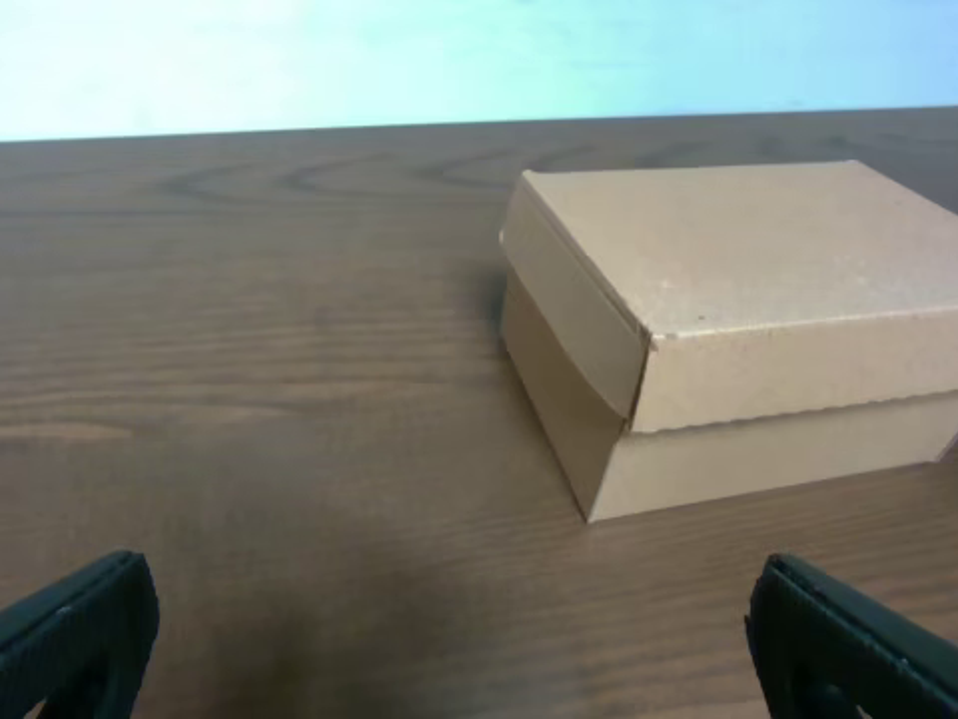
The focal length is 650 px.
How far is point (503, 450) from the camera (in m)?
0.311
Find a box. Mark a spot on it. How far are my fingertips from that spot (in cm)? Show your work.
Where the fingertips would meet: at (441, 589), depth: about 9.5 cm
Box: at (773, 322), depth: about 22.1 cm
Ahead = object depth - fingertip depth = 22.1 - 9.5 = 12.6 cm
Right of the fingertips: about 11.2 cm
Down from the fingertips: about -4.7 cm
Straight-line distance = sqrt(ahead^2 + right^2 + down^2) = sqrt(12.6^2 + 11.2^2 + (-4.7)^2) = 17.5 cm
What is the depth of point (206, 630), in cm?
23.5
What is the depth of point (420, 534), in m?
0.272
